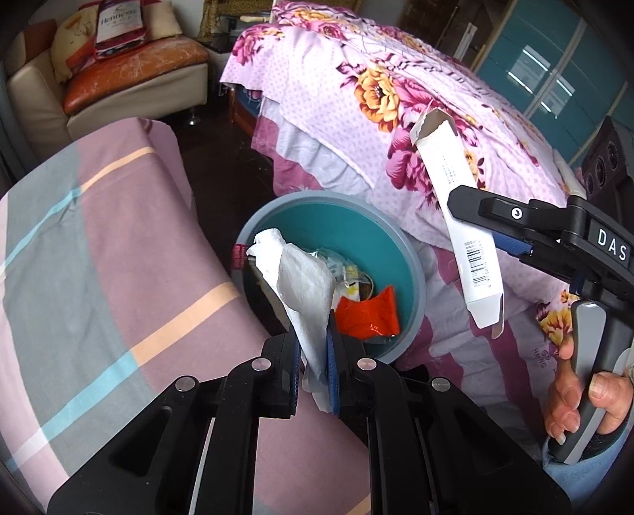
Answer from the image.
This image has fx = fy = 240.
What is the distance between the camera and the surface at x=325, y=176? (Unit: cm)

50.1 cm.

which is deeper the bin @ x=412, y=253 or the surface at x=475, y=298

The bin @ x=412, y=253.

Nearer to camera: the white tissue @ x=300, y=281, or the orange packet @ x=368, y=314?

The white tissue.

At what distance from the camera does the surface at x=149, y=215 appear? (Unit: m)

0.186 m.

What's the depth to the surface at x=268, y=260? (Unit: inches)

4.7 in.

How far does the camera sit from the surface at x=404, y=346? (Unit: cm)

24.0 cm.

